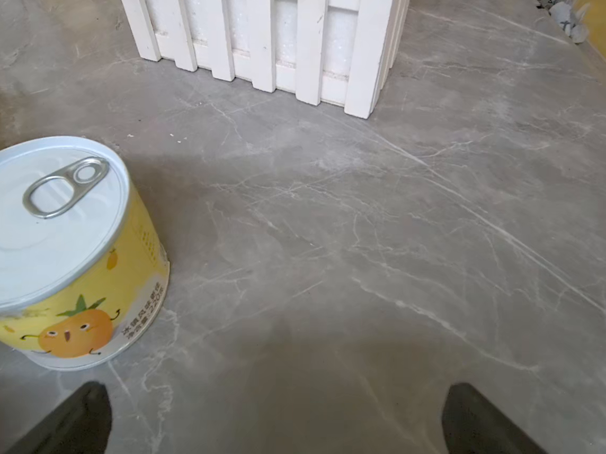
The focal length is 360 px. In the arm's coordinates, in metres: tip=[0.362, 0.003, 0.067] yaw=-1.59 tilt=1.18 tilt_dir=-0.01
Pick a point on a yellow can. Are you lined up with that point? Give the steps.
Yellow can: at (38, 254)
Going straight down, the gripper lands at: (273, 445)
Error right in the image ≈ -0.085 m
Error up in the image ≈ 0.046 m
Image right, in the arm's axes = (cos(yaw), sin(yaw)) = (cos(-1.59), sin(-1.59)) = (-0.019, -1.000)
Image up, in the arm's axes = (-sin(yaw), cos(yaw)) = (1.000, -0.019)
Move = error right * image right + error up * image up = -0.085 * (-0.019, -1.000) + 0.046 * (1.000, -0.019) = (0.048, 0.084) m
New position = tip + move = (0.362, 0.003) + (0.048, 0.084) = (0.410, 0.087) m
Length of the move = sqrt(0.048^2 + 0.084^2) = 0.097 m
Lined up (within 0.02 m)? 0.097 >= 0.02, so no
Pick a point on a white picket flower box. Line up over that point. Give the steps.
White picket flower box: at (306, 35)
Going straight down, the gripper lands at: (273, 445)
Error right in the image ≈ 0.022 m
Error up in the image ≈ 0.204 m
Image right, in the arm's axes = (cos(yaw), sin(yaw)) = (cos(-1.59), sin(-1.59)) = (-0.019, -1.000)
Image up, in the arm's axes = (-sin(yaw), cos(yaw)) = (1.000, -0.019)
Move = error right * image right + error up * image up = 0.022 * (-0.019, -1.000) + 0.204 * (1.000, -0.019) = (0.204, -0.026) m
New position = tip + move = (0.362, 0.003) + (0.204, -0.026) = (0.566, -0.023) m
Length of the move = sqrt(0.204^2 + (-0.026)^2) = 0.206 m
Lined up before moving (within 0.02 m)? 0.206 >= 0.02, so no
